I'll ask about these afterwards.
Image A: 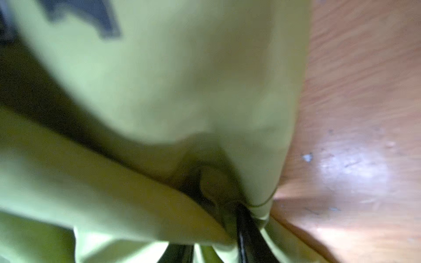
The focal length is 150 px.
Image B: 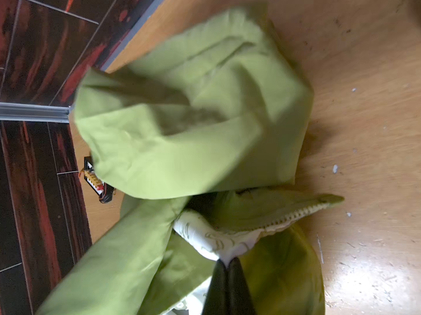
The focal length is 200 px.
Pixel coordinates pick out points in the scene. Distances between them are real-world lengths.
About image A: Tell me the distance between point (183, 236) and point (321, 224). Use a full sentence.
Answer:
Taking depth into account, point (183, 236) and point (321, 224) are 7.4 centimetres apart.
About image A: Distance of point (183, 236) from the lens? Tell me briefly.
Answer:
The camera is separated from point (183, 236) by 6.1 centimetres.
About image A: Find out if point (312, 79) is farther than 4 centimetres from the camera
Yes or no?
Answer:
Yes.
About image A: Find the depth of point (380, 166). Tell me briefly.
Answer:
From the lens, point (380, 166) is about 6.2 centimetres away.
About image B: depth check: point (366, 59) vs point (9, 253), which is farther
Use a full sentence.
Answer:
Between point (366, 59) and point (9, 253), the greater distance from the camera belongs to point (9, 253).
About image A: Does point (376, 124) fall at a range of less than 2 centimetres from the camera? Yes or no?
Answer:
No.
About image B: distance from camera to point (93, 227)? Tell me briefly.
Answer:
The camera is separated from point (93, 227) by 66.1 centimetres.
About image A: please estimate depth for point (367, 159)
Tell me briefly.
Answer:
Point (367, 159) appears at a camera distance of 6.3 centimetres.
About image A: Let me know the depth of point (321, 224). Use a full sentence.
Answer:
The distance between the camera and point (321, 224) comes out to 8.0 centimetres.
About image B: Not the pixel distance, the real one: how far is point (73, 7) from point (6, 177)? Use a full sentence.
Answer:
The direct distance between point (73, 7) and point (6, 177) works out to 54.2 centimetres.
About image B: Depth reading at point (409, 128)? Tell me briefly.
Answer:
Point (409, 128) sits 15.3 centimetres from the camera.
